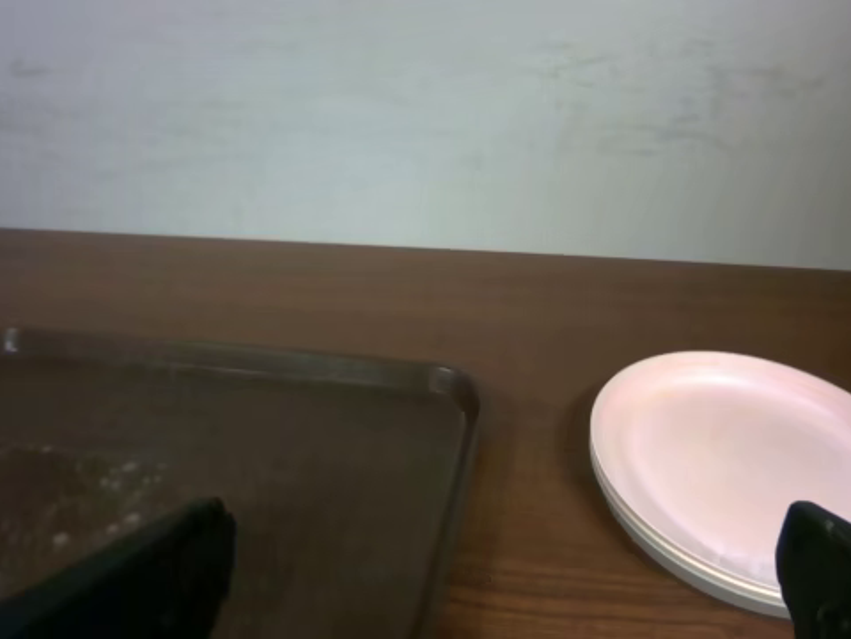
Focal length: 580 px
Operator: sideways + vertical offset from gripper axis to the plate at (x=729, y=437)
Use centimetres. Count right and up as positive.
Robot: (14.1, -14.6)
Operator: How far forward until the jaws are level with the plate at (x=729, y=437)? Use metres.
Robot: 0.225
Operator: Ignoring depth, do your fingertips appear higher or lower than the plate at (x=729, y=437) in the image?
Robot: lower
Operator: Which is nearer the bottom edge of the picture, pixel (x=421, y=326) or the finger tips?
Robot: the finger tips
